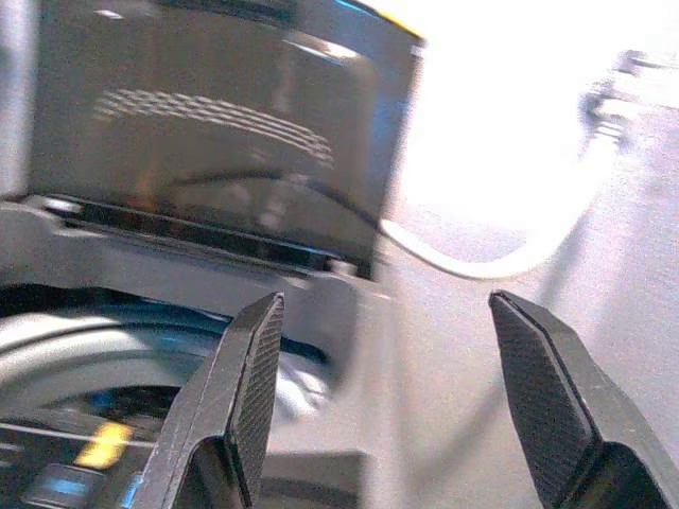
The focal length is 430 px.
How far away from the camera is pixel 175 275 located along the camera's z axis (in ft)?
1.612

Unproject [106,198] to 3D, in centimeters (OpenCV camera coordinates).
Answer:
(-28.1, -6.1, 51.5)

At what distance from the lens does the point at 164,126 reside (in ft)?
1.617

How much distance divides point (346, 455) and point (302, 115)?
0.354 m

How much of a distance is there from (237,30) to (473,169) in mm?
341

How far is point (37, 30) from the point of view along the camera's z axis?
1.575 ft

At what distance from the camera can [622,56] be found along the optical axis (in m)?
0.532

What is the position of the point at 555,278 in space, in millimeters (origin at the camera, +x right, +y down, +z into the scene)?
(300, 41, 597)

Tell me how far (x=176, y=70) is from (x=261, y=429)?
488 mm

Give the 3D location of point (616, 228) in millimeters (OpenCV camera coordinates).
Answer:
(374, -28, 579)

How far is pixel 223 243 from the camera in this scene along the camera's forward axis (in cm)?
49.5

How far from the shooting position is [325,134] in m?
0.468

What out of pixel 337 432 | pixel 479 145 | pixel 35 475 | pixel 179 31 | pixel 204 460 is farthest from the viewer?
pixel 479 145

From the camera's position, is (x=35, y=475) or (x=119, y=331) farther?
(x=119, y=331)

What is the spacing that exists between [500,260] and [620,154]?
0.203m

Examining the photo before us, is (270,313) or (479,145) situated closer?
(270,313)

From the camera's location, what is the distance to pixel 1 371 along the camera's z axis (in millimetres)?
463

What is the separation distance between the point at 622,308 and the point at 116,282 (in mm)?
651

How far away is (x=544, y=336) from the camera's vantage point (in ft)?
0.281

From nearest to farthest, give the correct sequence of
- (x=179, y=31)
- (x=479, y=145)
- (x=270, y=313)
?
(x=270, y=313) → (x=179, y=31) → (x=479, y=145)

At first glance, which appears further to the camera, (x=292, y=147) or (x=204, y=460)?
(x=292, y=147)

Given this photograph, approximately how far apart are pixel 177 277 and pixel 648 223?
602 millimetres

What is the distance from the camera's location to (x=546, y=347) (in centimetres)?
8.3
